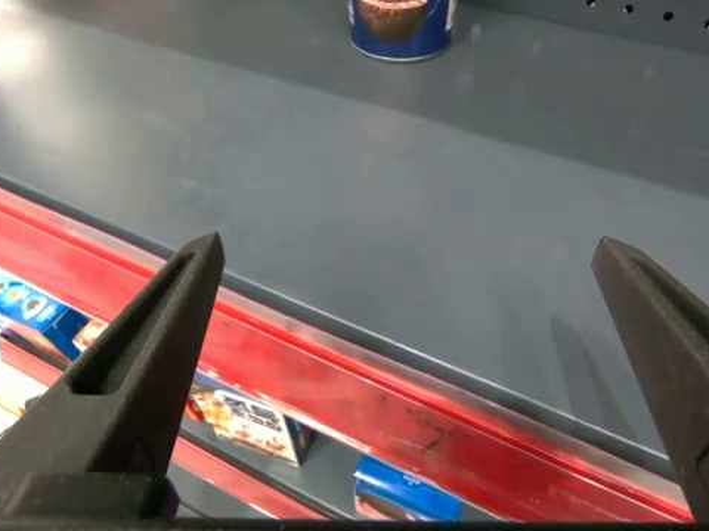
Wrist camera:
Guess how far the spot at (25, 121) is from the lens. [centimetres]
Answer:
25.8 cm
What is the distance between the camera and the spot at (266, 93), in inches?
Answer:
10.9 in
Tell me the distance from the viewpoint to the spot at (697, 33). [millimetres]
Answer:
310 mm
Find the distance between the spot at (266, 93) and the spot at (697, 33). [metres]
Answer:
0.289 m
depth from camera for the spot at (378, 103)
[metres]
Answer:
0.273 m
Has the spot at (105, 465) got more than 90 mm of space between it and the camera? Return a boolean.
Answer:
false
